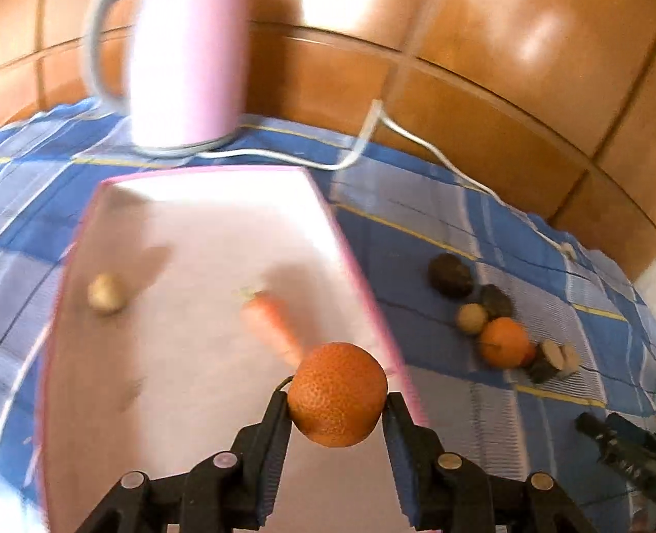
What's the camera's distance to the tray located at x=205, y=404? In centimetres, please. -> It's 14.3 centimetres away.
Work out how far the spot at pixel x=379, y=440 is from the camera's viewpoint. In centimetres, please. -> Close to 15.0 centimetres.
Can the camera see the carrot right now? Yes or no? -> yes
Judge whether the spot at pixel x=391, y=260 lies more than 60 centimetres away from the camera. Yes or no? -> no
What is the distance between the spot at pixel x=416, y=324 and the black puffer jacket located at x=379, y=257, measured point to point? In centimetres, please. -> I don't see a black puffer jacket.
